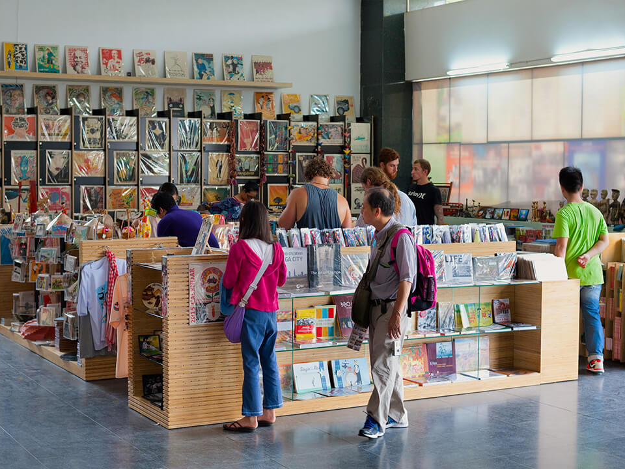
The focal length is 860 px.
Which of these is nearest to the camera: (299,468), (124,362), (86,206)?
(299,468)

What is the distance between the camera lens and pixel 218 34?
12.1 m

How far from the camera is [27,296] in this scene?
8.81m

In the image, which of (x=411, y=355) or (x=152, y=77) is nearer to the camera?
(x=411, y=355)

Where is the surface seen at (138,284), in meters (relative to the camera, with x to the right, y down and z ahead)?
(-1.22, 0.35, 6.06)

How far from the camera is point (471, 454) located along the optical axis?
4990mm

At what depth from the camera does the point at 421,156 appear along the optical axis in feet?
42.0

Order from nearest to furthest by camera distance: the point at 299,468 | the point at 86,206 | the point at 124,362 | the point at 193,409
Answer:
the point at 299,468 < the point at 193,409 < the point at 124,362 < the point at 86,206

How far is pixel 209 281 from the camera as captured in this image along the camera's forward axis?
557 centimetres

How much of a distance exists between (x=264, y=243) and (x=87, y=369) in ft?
7.80

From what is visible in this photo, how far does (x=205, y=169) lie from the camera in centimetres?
1148

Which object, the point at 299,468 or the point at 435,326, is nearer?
the point at 299,468

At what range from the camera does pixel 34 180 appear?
10.3 meters

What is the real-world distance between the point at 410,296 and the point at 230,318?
1.13 metres

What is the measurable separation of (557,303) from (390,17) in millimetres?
6961

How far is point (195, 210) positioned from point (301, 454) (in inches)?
277

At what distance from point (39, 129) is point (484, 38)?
581 centimetres

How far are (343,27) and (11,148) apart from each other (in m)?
5.35

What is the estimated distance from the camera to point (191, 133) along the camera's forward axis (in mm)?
11347

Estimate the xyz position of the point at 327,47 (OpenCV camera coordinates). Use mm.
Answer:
(230, -2808, 12968)

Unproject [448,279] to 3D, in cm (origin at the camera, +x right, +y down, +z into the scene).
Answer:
(103, 34, 653)

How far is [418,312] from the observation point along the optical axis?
6.60 meters
